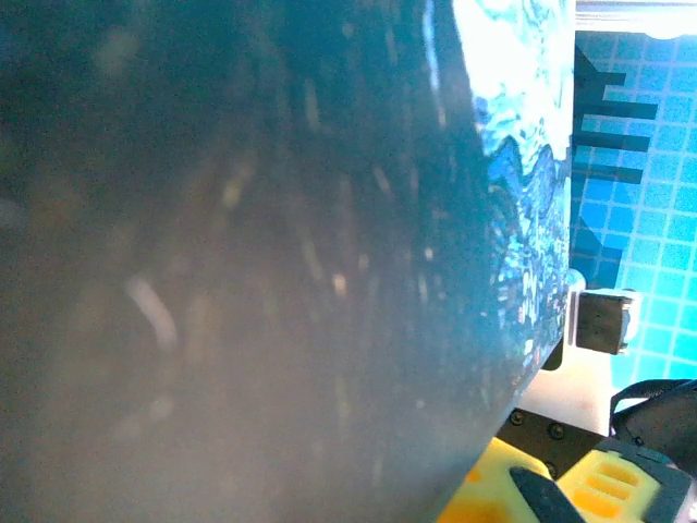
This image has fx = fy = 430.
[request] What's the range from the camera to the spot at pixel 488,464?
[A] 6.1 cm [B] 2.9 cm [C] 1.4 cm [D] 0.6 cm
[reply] A
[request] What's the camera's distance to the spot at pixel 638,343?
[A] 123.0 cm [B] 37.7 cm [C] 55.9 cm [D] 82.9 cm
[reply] C
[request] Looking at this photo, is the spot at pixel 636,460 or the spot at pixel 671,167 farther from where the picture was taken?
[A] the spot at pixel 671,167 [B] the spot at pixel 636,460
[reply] A
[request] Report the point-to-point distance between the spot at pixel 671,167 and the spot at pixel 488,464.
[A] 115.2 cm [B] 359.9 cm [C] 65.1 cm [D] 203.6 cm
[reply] C
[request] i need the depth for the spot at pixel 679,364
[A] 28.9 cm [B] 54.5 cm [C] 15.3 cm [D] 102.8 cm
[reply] B
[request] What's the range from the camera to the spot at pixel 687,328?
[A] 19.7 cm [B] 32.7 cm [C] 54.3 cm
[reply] C
